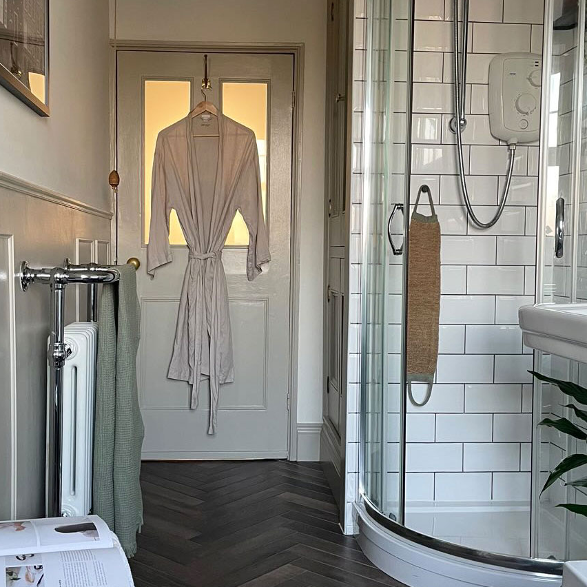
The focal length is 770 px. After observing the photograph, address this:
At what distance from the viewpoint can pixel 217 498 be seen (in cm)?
341

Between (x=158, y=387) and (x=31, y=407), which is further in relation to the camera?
(x=158, y=387)

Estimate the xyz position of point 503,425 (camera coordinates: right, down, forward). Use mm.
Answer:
(724, 456, 2694)

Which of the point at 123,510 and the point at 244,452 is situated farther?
the point at 244,452

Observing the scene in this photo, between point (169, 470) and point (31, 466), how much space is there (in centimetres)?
173

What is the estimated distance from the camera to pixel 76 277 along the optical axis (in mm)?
2004

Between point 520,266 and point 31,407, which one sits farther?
point 520,266

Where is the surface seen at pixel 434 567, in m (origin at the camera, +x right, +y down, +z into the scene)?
(0.45, 0.87, 2.48)

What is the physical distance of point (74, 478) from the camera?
2129mm

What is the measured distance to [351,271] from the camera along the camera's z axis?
298 cm

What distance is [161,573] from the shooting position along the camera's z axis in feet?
8.47

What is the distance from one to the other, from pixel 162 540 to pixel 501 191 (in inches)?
69.3

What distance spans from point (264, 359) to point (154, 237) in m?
0.86

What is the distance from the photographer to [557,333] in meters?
1.72

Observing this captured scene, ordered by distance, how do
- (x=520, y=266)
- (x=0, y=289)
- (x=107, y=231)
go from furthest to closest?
(x=107, y=231) → (x=520, y=266) → (x=0, y=289)

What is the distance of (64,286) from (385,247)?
1.16 metres

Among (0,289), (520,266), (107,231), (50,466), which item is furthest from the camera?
(107,231)

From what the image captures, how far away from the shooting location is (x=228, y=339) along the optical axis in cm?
395

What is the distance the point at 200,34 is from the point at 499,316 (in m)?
2.16

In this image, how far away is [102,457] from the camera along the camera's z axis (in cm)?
231

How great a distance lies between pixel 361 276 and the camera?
2.97 metres

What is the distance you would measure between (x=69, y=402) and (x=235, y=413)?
1.97 m

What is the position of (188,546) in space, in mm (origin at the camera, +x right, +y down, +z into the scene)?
(-387, 932, 2826)
